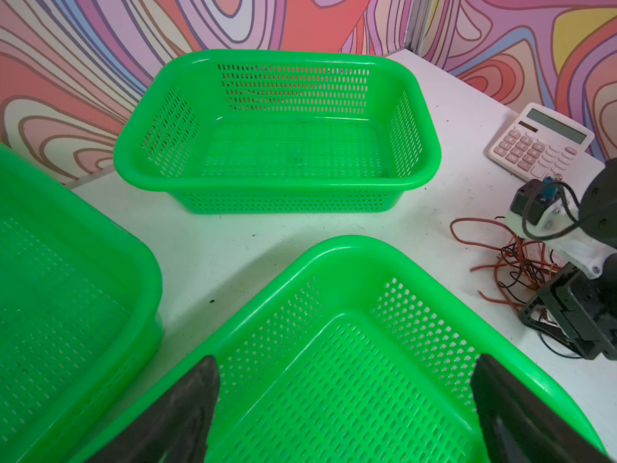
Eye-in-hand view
What is the distance that the fingertips are from the green basket @ (x=255, y=131)? I need it in centimetres.
=> 44.9
What's the left-right separation from the fingertips to the green perforated plastic tray @ (x=347, y=352)? I need it in centimetres.
=> 0.4 right
Report the distance the green perforated plastic tray @ (x=347, y=352) lies ahead of the fingertips along the gripper's heading. I need it in centimetres.
=> 13.7
